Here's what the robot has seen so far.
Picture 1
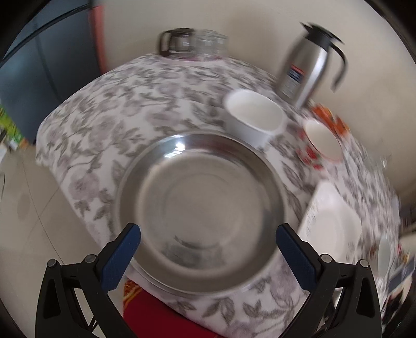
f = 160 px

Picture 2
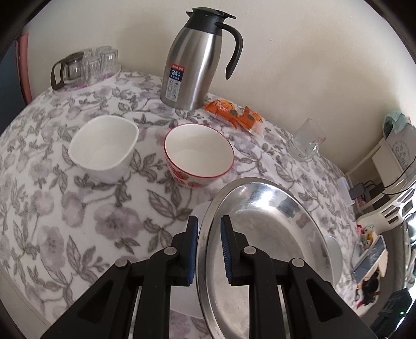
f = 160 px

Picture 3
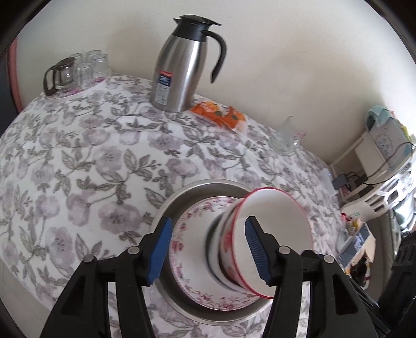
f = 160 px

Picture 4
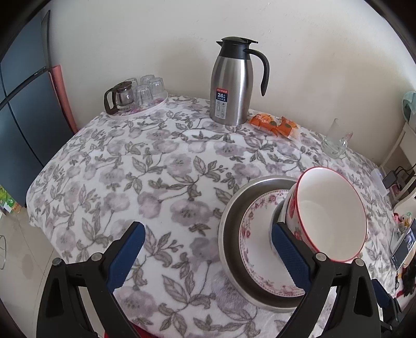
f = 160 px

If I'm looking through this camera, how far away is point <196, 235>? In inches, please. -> I'd estimate 10.4 inches.
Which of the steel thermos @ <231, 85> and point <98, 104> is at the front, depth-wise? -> That would be the steel thermos @ <231, 85>.
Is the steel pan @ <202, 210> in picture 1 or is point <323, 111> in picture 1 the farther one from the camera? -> Point <323, 111> in picture 1 is deeper.
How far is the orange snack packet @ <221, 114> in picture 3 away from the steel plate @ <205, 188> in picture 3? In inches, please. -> 10.3 inches or so.
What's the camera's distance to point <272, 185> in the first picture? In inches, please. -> That's 8.9 inches.
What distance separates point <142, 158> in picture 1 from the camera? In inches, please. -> That's 8.4 inches.
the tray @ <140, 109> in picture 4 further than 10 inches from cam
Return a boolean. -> True
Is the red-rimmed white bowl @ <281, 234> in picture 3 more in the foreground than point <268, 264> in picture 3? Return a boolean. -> False
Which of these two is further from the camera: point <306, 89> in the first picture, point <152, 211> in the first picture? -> Probably point <306, 89> in the first picture.
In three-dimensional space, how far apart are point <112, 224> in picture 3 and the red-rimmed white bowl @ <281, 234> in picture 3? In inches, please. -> That's roughly 10.0 inches.
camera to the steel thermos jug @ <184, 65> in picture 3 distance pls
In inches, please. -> Maybe 12.0 inches.
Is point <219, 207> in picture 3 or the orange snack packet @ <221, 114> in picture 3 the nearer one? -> Point <219, 207> in picture 3 is in front.
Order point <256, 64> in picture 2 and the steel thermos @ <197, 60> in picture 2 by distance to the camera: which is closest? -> That would be the steel thermos @ <197, 60> in picture 2.
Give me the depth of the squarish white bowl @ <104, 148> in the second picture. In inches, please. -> Looks like 10.0 inches.
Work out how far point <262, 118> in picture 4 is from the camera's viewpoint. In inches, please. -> About 17.3 inches from the camera.
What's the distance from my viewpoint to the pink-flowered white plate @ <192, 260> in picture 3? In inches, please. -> Looks like 8.3 inches.
